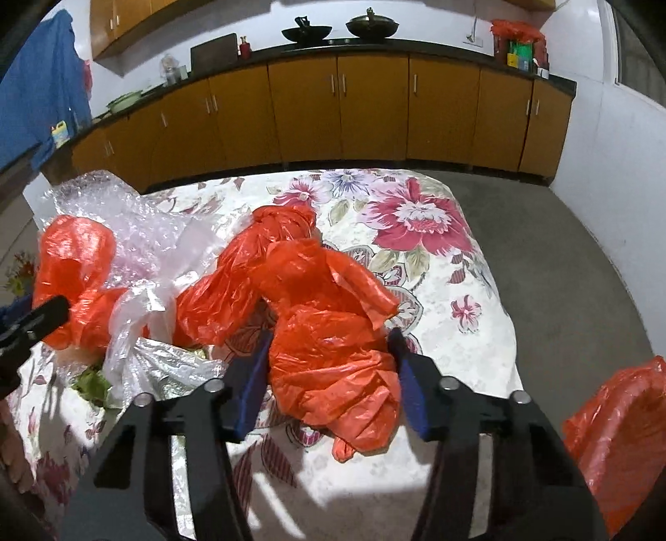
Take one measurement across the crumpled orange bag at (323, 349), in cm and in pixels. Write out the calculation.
Physical size ≈ 4.7 cm
Opposite edges: (269, 359), (385, 339)
Size in pixels = √((385 − 269)² + (359 − 339)²) = 118 px
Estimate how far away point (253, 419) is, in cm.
7.4
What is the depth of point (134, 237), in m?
0.155
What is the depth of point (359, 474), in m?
0.093
